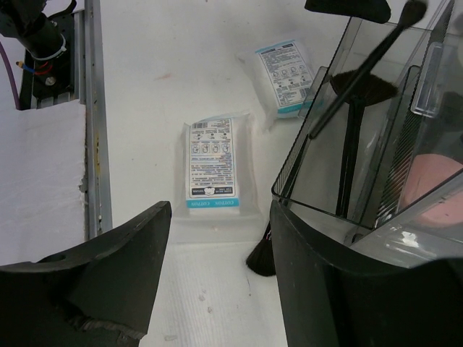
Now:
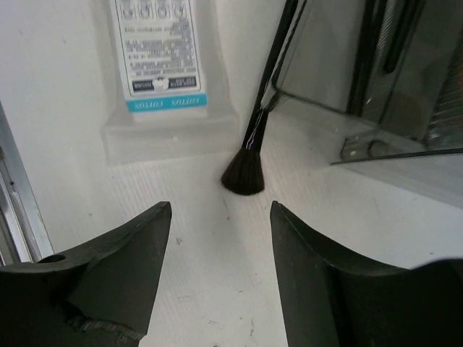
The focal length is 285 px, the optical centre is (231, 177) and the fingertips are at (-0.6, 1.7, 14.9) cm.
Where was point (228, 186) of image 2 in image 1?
[251, 266]
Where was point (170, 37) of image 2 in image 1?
[218, 163]
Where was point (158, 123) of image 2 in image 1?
[205, 217]
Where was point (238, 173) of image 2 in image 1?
[258, 256]
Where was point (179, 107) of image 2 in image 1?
[220, 206]
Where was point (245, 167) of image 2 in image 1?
[264, 252]
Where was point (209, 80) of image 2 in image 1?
[241, 190]
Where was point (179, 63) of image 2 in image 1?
[223, 178]
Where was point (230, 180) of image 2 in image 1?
[252, 261]
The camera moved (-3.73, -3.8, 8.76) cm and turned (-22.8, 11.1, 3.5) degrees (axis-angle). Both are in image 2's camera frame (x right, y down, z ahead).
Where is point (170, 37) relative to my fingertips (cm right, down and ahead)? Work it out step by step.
Same point in image 1: (218, 163)
Lens distortion: small, but the parallax is too slight for a reliable depth
Depth by eye ≈ 21.3 cm
Right of the camera = (x - centre x) * depth / focal length = (170 - 231) * 21.3 / 285 = -4.6 cm
Down from the camera = (y - centre y) * depth / focal length = (37 - 177) * 21.3 / 285 = -10.5 cm
From the fingertips = (right, down, depth) - fingertips = (-4.6, -10.5, 21.3) - (-0.6, 1.7, 14.9) = (-4.0, -12.2, 6.4) cm
Between the fingers? no
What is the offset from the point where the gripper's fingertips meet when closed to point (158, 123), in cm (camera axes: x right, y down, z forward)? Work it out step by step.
Same point in image 1: (205, 217)
Lens distortion: small
With the camera's turn undone = (205, 217) rotated by (22.8, -11.1, -3.5) degrees = (145, 104)
Shift in y = 104 - 123 = -19 px
Pixels from centre = 104 - 177 = -73 px
Depth = (focal length * move down - pixels from centre * move ahead) / shift = (285 * (-3.8) - (-73) * 8.76) / (-19) = (-1083 - (-639.48)) / (-19) = -443.52 / (-19) = 23.3 cm
Right of the camera = (x - centre x) * depth / focal length = (158 - 231) * 23.3 / 285 = -6.0 cm
Down from the camera = (y - centre y) * depth / focal length = (123 - 177) * 23.3 / 285 = -4.4 cm
From the fingertips = (right, down, depth) - fingertips = (-6.0, -4.4, 23.3) - (-0.6, 1.7, 14.9) = (-5.4, -6.1, 8.4) cm
Between the fingers? no
